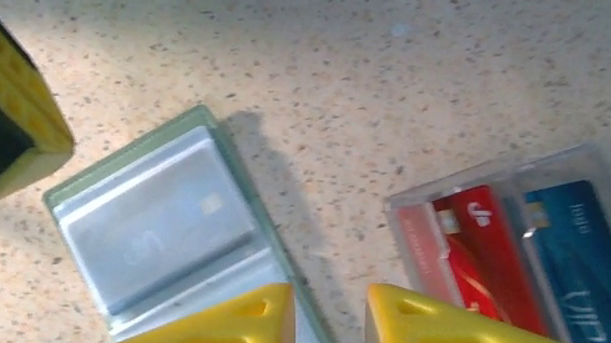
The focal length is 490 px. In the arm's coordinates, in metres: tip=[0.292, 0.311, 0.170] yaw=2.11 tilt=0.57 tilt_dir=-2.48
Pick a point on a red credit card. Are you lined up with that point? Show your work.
Red credit card: pixel (490, 277)
Going straight down, the gripper lands at: (353, 226)
Offset right in the image ≈ 0.058 m
Offset up in the image ≈ -0.017 m
Image right, in the arm's axes = (cos(yaw), sin(yaw)) = (cos(2.11), sin(2.11)) = (-0.513, 0.858)
Image up, in the arm's axes = (-sin(yaw), cos(yaw)) = (-0.858, -0.513)
Move = offset right × image right + offset up × image up = 0.058 × (-0.513, 0.858) + (-0.017) × (-0.858, -0.513) = (-0.015, 0.058) m
Target = tip + move = (0.292, 0.311) + (-0.015, 0.058) = (0.277, 0.369) m
Distance to move = √((-0.015)² + 0.058²) = 0.060 m
Lined up (within 0.02 m)? 0.060 ≥ 0.02, so no
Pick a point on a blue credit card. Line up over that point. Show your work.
Blue credit card: pixel (601, 309)
Going straight down, the gripper lands at: (353, 226)
Offset right in the image ≈ 0.097 m
Offset up in the image ≈ -0.027 m
Image right, in the arm's axes = (cos(yaw), sin(yaw)) = (cos(2.11), sin(2.11)) = (-0.513, 0.858)
Image up, in the arm's axes = (-sin(yaw), cos(yaw)) = (-0.858, -0.513)
Move = offset right × image right + offset up × image up = 0.097 × (-0.513, 0.858) + (-0.027) × (-0.858, -0.513) = (-0.027, 0.097) m
Target = tip + move = (0.292, 0.311) + (-0.027, 0.097) = (0.265, 0.408) m
Distance to move = √((-0.027)² + 0.097²) = 0.101 m
Lined up already (within 0.02 m)? 0.101 ≥ 0.02, so no
